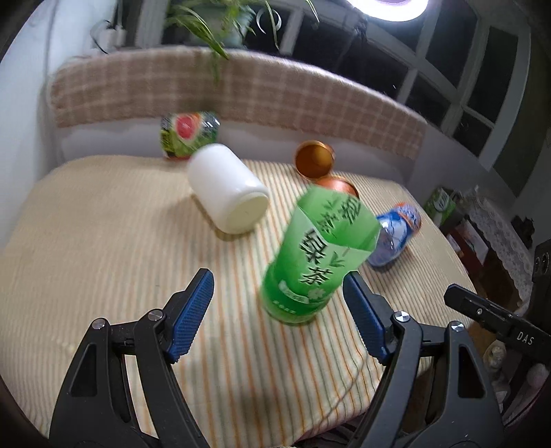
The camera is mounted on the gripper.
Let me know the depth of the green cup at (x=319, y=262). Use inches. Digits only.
4.9

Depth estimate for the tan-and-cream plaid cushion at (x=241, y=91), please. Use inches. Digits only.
12.9

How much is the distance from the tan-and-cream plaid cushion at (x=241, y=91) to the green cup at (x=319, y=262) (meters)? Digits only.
0.336

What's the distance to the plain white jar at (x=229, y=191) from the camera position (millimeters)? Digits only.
211

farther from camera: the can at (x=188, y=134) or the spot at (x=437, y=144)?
spot at (x=437, y=144)

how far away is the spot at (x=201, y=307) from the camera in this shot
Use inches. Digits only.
3.6

